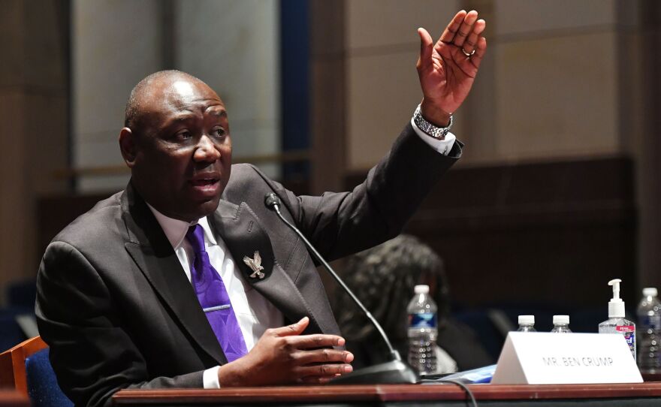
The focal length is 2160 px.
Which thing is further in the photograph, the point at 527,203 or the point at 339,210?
the point at 527,203

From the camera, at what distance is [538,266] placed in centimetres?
1374

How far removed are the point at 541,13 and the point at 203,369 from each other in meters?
9.25

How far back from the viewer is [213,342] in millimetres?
4969

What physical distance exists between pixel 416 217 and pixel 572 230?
4.26 feet

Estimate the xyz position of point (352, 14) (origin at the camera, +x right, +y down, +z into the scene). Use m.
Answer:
(0.15, -1.31, 14.98)

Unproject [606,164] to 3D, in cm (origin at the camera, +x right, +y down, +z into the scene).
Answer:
(171, -24, 1336)

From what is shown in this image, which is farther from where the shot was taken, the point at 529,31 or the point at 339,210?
the point at 529,31

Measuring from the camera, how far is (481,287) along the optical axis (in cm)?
1405

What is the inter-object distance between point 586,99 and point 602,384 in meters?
9.56

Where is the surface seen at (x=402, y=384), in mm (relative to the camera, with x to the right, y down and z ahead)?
(126, 316, 3760)

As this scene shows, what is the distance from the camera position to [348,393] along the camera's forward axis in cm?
361

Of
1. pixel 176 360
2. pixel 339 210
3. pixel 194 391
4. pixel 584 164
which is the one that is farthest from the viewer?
pixel 584 164

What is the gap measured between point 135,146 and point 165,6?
45.5 ft

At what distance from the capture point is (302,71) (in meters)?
17.8

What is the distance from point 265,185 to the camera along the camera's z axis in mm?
6000

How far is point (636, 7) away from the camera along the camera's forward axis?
13.8m

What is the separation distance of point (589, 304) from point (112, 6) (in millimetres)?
7320

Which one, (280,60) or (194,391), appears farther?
(280,60)

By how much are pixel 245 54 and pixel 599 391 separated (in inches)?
569

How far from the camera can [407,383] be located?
12.6 ft

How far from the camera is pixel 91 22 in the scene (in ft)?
63.2

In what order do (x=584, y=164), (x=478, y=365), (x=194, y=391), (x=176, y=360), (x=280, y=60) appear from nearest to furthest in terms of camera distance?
1. (x=194, y=391)
2. (x=176, y=360)
3. (x=478, y=365)
4. (x=584, y=164)
5. (x=280, y=60)
